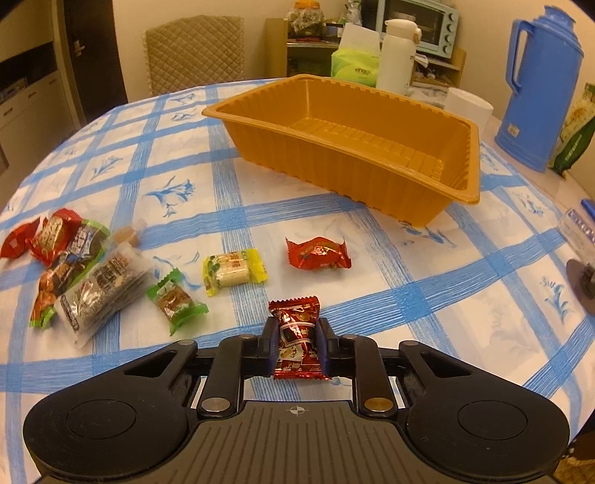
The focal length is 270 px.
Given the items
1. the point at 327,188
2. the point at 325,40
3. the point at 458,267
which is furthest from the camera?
the point at 325,40

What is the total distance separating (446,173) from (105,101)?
10.825ft

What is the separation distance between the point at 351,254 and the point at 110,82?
3226mm

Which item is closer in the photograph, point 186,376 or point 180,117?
point 186,376

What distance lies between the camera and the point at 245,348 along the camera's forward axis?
0.293 ft

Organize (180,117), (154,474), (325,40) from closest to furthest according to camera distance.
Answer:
1. (154,474)
2. (180,117)
3. (325,40)

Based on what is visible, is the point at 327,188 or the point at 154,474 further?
the point at 327,188

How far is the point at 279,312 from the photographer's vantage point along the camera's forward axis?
0.147 m

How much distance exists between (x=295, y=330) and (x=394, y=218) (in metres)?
0.161

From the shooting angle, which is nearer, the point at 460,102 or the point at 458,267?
the point at 458,267

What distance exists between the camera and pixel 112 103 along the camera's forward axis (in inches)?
85.07

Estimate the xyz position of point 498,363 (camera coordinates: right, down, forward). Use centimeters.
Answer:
(14.8, 7.8, 15.5)

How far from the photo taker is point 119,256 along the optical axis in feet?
0.598

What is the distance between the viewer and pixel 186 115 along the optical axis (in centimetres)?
41.1

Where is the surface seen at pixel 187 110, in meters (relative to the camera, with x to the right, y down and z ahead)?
(-0.201, -0.271, 0.431)

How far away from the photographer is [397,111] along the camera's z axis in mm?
325

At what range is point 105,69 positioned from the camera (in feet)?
6.075

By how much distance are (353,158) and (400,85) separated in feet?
1.290

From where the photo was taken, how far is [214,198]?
0.847 feet

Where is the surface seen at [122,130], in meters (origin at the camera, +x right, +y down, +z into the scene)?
(-0.315, -0.228, 0.391)

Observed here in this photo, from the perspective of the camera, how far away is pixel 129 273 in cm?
17.3

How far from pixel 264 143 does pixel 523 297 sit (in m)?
0.289

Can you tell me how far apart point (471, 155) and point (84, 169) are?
0.496 meters
